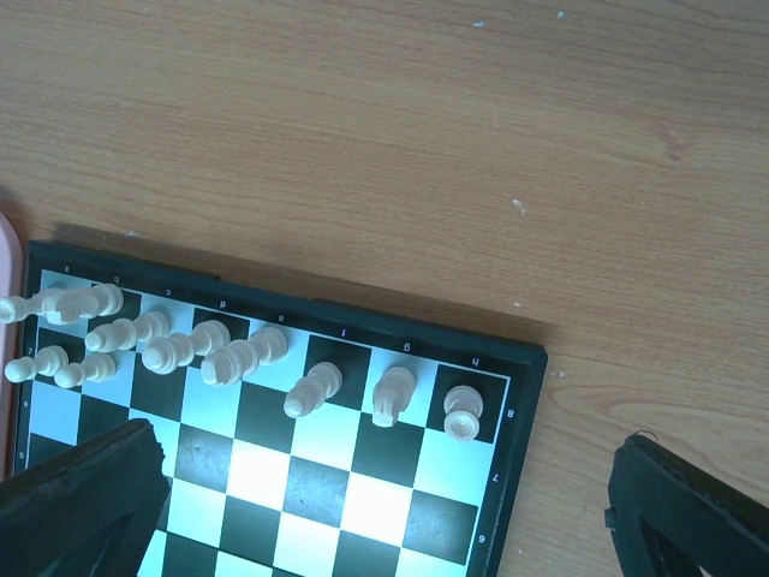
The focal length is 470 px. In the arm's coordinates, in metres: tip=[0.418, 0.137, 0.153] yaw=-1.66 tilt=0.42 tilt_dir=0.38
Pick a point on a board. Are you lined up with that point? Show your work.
Board: at (321, 493)
Going straight down, the gripper lands at: (445, 342)
Gap right in the picture: about -0.060 m
Gap up in the picture: about -0.080 m
Picture right, in the arm's axes = (cos(yaw), sin(yaw)) = (cos(-1.66), sin(-1.66)) = (-0.089, -0.996)
Picture up, in the arm's axes = (-sin(yaw), cos(yaw)) = (0.996, -0.089)
Move = gap right * picture right + gap up * picture up = -0.060 * (-0.089, -0.996) + (-0.080) * (0.996, -0.089) = (-0.074, 0.067) m
Goal = tip + move = (0.418, 0.137) + (-0.074, 0.067) = (0.344, 0.204) m
Distance to move = sqrt((-0.074)^2 + 0.067^2) = 0.100 m
Lined up (within 0.02 m)? 0.100 >= 0.02, so no
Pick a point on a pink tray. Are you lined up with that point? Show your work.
Pink tray: at (9, 241)
Going straight down, the gripper lands at: (445, 342)
Gap right in the picture: about -0.246 m
Gap up in the picture: about 0.046 m
Picture right, in the arm's axes = (cos(yaw), sin(yaw)) = (cos(-1.66), sin(-1.66)) = (-0.089, -0.996)
Picture up, in the arm's axes = (-sin(yaw), cos(yaw)) = (0.996, -0.089)
Move = gap right * picture right + gap up * picture up = -0.246 * (-0.089, -0.996) + 0.046 * (0.996, -0.089) = (0.068, 0.241) m
Goal = tip + move = (0.418, 0.137) + (0.068, 0.241) = (0.486, 0.378) m
Distance to move = sqrt(0.068^2 + 0.241^2) = 0.250 m
Lined up (within 0.02 m)? 0.250 >= 0.02, so no
